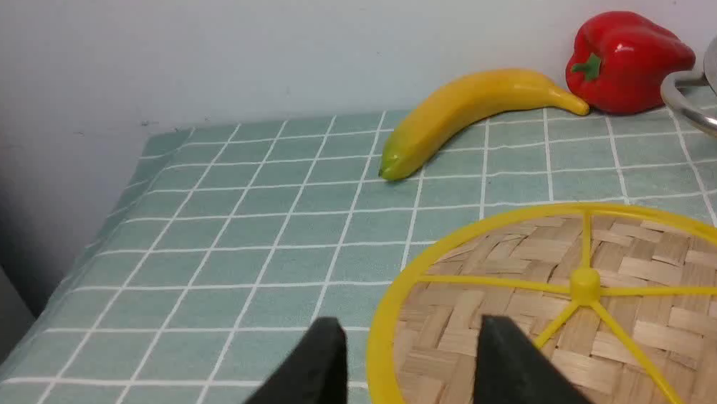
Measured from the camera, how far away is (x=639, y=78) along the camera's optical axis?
0.475m

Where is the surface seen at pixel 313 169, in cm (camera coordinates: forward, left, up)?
(52.2, 3.6, 2.6)

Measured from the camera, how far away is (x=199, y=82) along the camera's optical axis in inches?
23.97

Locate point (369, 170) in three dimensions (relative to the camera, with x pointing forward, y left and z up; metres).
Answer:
(0.506, -0.008, 0.025)

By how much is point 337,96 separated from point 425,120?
0.429 feet

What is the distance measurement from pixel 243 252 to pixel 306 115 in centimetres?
20.6

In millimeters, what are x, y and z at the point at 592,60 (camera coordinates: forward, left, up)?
(490, -180, 109)

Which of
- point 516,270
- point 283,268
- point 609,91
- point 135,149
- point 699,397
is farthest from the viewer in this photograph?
point 135,149

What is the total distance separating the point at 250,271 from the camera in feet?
1.396

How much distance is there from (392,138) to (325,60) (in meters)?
0.135

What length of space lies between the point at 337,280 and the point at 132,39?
1.087ft

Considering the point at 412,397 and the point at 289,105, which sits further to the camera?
the point at 289,105

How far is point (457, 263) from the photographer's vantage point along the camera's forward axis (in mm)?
364

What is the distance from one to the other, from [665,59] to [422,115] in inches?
7.31

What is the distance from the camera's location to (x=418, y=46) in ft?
1.825

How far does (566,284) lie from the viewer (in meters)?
0.316

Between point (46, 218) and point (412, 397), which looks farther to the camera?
point (46, 218)

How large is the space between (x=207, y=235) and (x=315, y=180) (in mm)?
92

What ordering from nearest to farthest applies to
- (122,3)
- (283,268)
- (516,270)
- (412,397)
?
1. (412,397)
2. (516,270)
3. (283,268)
4. (122,3)

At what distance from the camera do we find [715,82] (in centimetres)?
36.7

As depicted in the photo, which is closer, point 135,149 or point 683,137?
point 683,137

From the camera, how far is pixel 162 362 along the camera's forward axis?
0.371 metres

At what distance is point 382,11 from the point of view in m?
0.543
